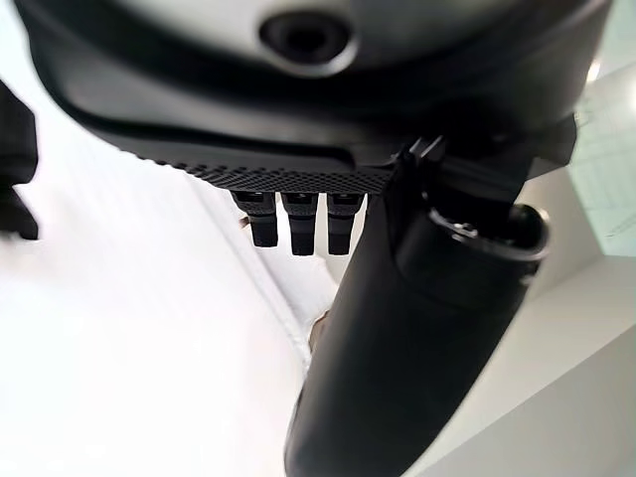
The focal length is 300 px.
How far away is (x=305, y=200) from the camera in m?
0.14

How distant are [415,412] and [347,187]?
61mm

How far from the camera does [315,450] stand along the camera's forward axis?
0.238ft

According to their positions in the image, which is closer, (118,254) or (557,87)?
(557,87)

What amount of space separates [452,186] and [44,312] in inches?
15.54

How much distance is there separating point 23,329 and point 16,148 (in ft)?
0.55

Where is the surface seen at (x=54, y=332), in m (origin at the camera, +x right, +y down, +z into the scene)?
(-0.272, 0.081, 0.294)

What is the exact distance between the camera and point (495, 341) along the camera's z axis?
61mm

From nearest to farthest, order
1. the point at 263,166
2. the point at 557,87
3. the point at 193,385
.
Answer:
the point at 557,87 → the point at 263,166 → the point at 193,385

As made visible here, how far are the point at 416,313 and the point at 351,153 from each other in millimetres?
35

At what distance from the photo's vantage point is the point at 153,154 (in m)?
0.06

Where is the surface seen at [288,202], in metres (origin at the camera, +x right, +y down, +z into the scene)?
(-0.021, -0.023, 0.145)

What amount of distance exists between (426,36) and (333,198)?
9.5 cm

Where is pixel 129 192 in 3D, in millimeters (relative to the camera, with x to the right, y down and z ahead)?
(-404, -115, 603)

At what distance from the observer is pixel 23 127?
0.29m

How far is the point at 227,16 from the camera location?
4.2 cm

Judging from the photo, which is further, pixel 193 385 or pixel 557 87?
pixel 193 385

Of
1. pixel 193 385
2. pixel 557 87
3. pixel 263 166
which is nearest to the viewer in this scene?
pixel 557 87

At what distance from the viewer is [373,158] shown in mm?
65

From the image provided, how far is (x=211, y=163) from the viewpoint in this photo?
0.07 m

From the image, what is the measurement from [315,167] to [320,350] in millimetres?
44

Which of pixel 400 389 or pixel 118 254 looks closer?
pixel 400 389

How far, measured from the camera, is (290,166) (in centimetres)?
7.2
